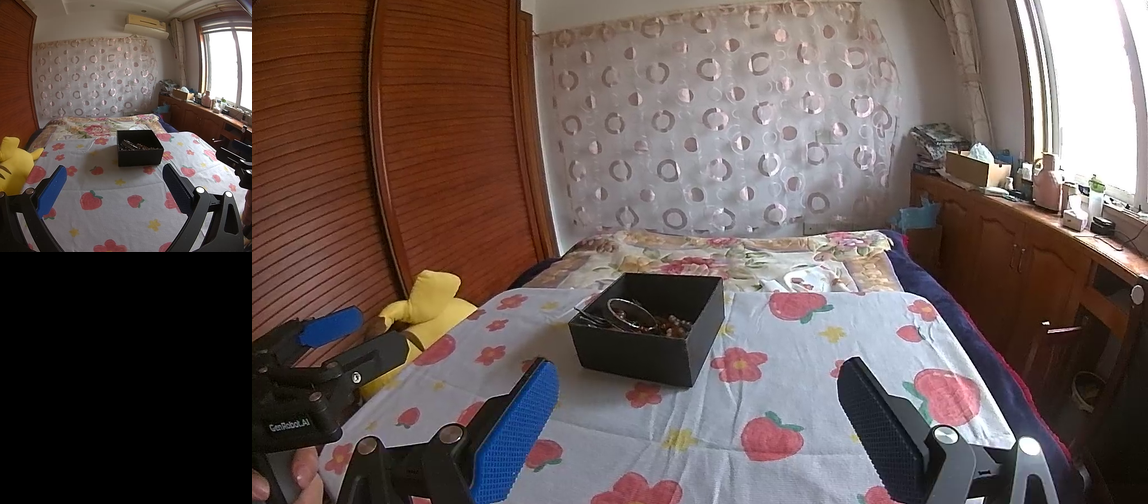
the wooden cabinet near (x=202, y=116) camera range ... 1.36 m
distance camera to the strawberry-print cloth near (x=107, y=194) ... 0.23 m
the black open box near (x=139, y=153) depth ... 0.31 m
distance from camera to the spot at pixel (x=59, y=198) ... 0.20 m
